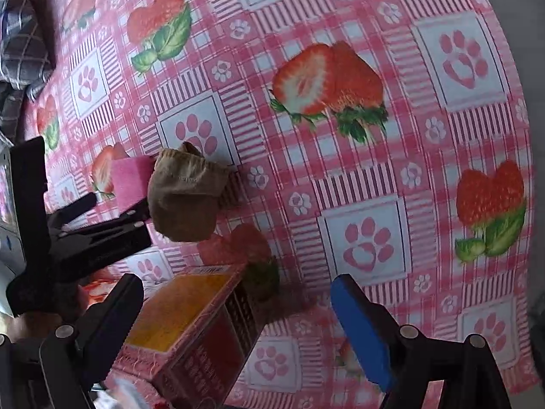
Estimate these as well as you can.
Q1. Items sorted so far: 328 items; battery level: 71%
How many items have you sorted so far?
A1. 328 items

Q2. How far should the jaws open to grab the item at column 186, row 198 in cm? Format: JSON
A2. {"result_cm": 6.3}

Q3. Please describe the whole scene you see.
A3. You are looking down at a surface with a pink and white cloth printed with strawberries, paw prints and flowers. A small brown fabric pouch and a pink block-like object sit close together on the left, near a black gripper, with a red and yellow box below them. Two more dark gripper fingers, one with a blue part, reach in from the bottom edge, and some plaid fabric shows at the top left.

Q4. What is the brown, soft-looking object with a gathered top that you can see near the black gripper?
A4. A small cloth pouch

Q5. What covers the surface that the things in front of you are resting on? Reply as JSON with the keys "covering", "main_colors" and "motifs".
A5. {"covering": "patterned tablecloth", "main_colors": ["pink", "white"], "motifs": ["strawberries", "paw prints", "flowers"]}

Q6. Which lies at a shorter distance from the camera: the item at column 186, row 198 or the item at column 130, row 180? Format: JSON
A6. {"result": "item at column 186, row 198"}

